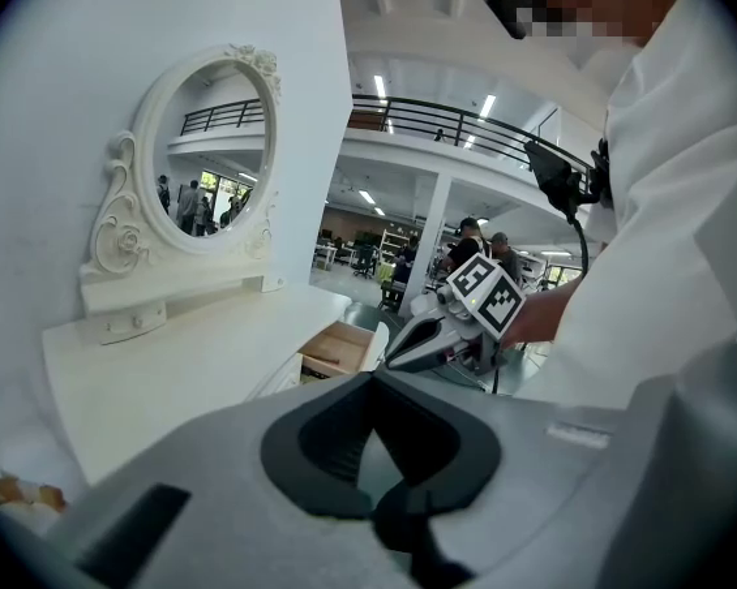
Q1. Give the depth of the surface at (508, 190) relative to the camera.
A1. 252 cm

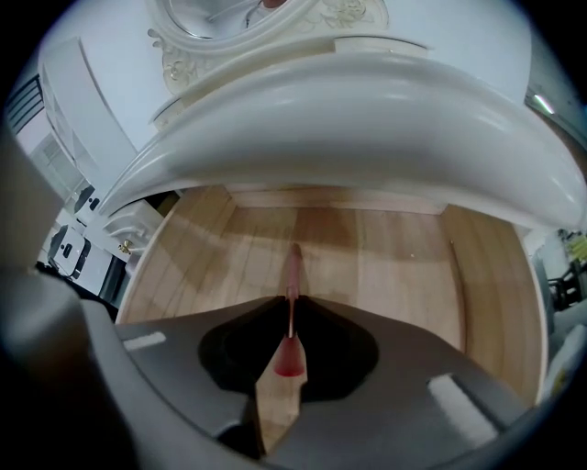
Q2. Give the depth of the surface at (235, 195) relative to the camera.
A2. 19 cm

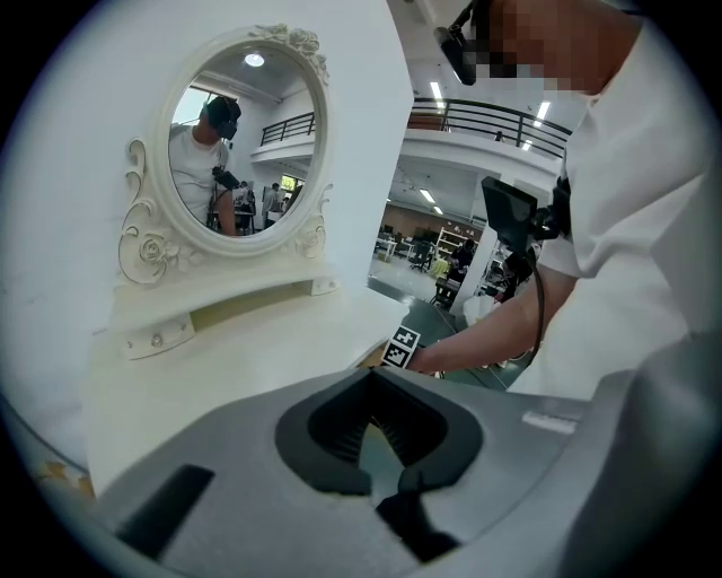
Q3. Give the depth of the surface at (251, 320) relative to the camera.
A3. 42 cm

